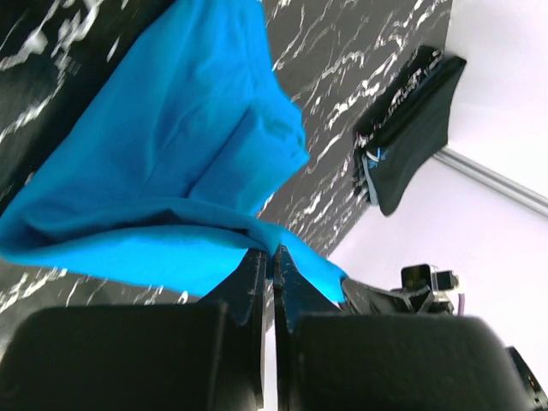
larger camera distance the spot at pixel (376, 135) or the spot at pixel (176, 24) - The spot at pixel (376, 135)
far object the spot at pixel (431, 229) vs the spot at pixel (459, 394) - The spot at pixel (431, 229)
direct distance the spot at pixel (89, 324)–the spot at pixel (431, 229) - 83.3 centimeters
